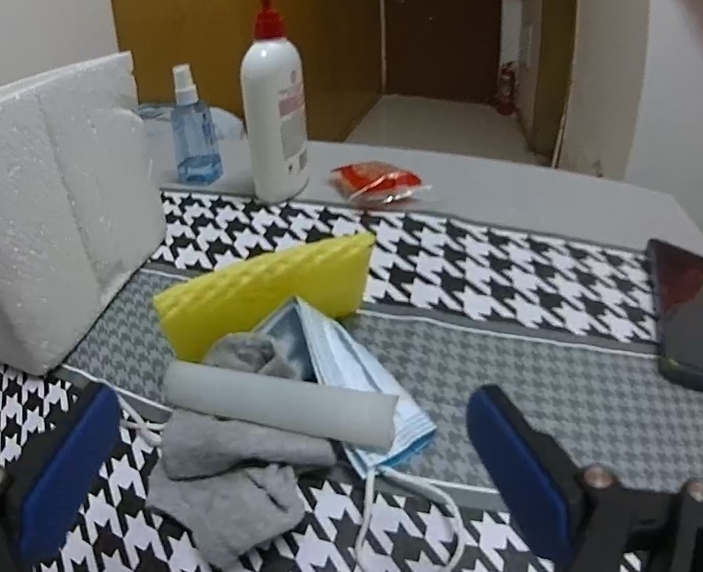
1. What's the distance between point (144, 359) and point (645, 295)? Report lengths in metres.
0.362 metres
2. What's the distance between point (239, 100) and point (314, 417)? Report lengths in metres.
1.457 metres
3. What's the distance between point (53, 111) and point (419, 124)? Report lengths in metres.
3.039 metres
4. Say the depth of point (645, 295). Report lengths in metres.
0.276 metres
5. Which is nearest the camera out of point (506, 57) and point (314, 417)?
point (314, 417)
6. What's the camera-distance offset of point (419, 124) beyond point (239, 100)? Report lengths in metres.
1.559 metres
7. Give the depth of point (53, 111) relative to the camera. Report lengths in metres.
0.182 metres
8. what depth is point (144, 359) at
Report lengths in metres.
0.231 metres
